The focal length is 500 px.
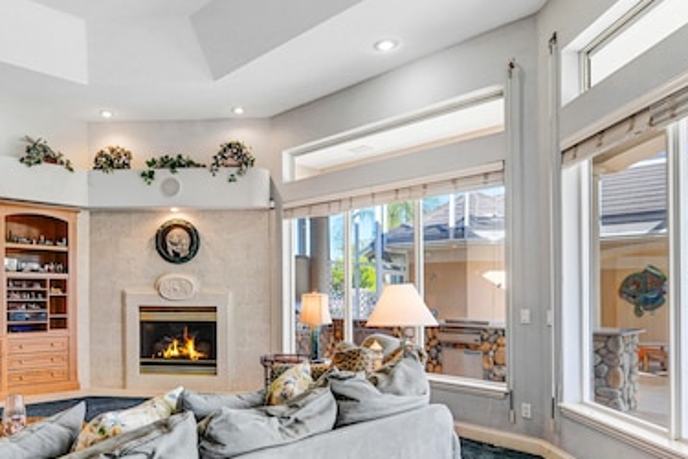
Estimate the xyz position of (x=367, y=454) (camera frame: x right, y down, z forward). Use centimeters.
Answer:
(8, 85, 187)

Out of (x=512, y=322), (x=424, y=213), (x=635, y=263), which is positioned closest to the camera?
(x=635, y=263)

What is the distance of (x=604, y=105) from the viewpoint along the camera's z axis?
3354mm

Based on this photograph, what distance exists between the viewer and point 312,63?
4.67 meters

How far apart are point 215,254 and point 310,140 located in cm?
171

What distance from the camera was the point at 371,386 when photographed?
2.07 meters

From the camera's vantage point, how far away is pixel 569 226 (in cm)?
377

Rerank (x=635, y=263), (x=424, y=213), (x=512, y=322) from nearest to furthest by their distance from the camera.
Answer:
(x=635, y=263) → (x=512, y=322) → (x=424, y=213)

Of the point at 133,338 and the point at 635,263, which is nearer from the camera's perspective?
the point at 635,263

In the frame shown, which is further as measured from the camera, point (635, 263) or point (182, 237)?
point (182, 237)

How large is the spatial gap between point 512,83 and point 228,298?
3544mm

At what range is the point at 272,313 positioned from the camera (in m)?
5.72

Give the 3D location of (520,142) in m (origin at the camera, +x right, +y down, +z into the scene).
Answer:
(1.28, -0.64, 4.17)

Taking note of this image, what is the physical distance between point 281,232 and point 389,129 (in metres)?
1.63

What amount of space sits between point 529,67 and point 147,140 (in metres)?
4.21

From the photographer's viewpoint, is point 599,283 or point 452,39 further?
point 452,39

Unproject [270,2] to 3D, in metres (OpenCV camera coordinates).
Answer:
(-0.61, -1.77, 4.09)

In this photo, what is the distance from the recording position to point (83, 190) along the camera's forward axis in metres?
5.51

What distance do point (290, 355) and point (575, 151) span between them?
312 centimetres

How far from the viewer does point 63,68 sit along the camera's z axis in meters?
4.50

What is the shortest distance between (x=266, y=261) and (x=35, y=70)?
9.98 feet

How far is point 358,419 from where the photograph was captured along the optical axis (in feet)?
6.40

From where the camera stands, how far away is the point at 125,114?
5.78 meters
